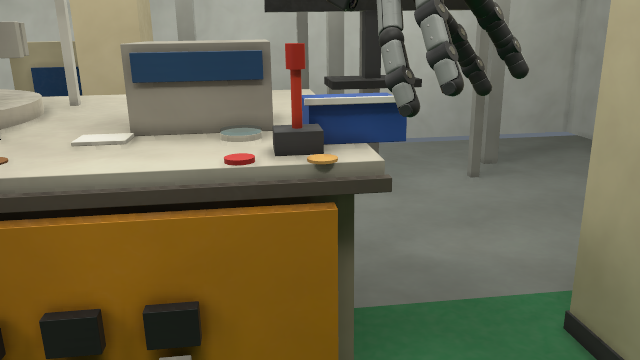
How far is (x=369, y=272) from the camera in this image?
2.435 m

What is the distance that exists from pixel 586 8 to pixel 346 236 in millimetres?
5178

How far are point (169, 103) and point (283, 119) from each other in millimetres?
343

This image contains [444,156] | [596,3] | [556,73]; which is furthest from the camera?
[556,73]

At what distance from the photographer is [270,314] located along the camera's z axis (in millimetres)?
1023

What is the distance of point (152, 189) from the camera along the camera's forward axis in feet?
3.104

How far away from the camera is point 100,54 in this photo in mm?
2891

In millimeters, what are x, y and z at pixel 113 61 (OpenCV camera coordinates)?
(-1156, -663, 2910)

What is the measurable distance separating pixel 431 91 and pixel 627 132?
381.0cm

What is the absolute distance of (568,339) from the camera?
6.167 feet

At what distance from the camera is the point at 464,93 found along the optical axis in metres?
5.358

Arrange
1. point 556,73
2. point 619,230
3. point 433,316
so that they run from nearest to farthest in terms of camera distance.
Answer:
point 619,230 < point 433,316 < point 556,73

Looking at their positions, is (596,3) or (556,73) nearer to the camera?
(596,3)

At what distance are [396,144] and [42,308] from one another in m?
4.392

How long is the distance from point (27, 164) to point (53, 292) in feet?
0.850

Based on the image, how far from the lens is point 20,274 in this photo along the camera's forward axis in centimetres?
93.5

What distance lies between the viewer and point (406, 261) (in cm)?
254.4

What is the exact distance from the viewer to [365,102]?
112.0 cm

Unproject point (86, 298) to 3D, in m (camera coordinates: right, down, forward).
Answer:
(-0.433, 0.220, 0.964)

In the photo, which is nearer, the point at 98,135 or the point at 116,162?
the point at 116,162

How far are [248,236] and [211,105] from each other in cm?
44.3

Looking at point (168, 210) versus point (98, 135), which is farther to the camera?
point (98, 135)

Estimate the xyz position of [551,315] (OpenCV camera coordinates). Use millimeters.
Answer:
(908, 531, 2038)
